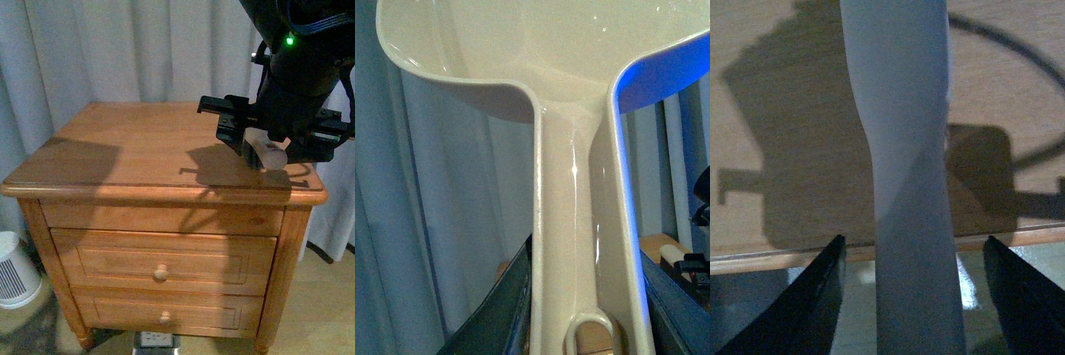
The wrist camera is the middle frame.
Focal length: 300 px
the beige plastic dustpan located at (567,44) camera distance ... 7.6 inches
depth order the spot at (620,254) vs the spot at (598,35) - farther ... The spot at (598,35)
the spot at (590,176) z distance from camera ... 4.0 inches
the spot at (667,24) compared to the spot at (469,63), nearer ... The spot at (667,24)
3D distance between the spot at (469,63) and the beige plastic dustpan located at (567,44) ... 2.7 inches
